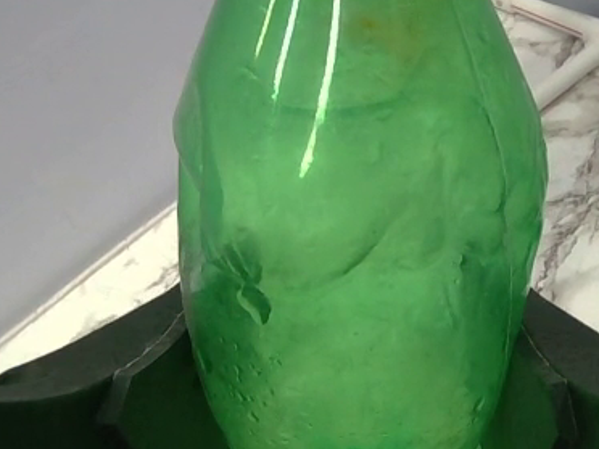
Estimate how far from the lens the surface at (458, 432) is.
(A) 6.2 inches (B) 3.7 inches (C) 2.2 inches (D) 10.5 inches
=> B
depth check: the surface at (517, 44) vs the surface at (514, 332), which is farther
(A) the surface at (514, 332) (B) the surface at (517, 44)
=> B
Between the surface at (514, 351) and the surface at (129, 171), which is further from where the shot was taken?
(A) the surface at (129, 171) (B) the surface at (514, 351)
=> A
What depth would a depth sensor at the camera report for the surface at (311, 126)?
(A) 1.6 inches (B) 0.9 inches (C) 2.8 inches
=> C
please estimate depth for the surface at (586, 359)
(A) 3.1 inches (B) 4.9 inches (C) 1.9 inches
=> A
